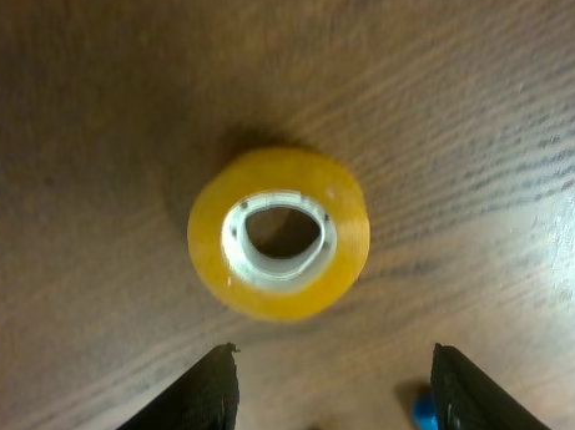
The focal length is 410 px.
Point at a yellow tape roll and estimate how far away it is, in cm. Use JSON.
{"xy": [275, 288], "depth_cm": 13.2}
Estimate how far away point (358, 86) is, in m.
0.126
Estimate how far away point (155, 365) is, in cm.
16.6
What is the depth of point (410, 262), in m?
0.149
